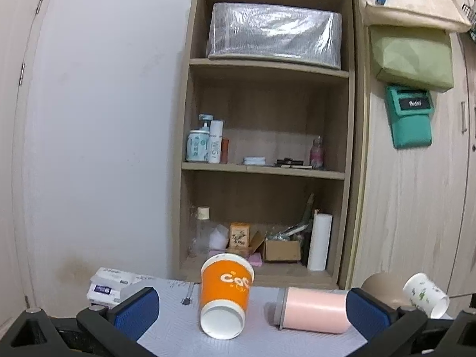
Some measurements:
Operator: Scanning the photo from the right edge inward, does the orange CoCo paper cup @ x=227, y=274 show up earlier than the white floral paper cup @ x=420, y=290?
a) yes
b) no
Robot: b
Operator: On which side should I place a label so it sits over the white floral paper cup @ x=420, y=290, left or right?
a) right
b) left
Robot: a
